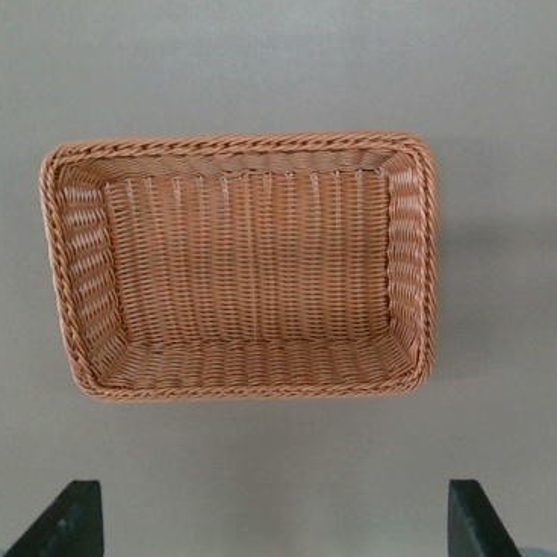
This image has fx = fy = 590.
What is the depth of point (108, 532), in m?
0.67
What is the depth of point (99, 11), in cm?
52.3
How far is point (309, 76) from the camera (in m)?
0.54
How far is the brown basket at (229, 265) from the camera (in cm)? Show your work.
Physical size ≈ 34.2 cm
Edge pixels: (53, 271), (435, 262)
Apparent size = √((435 − 53)² + (271 − 262)²) = 382 px
Distance = focal length × physical size ÷ apparent size = 590 × 34.2 ÷ 382 = 52.8 cm
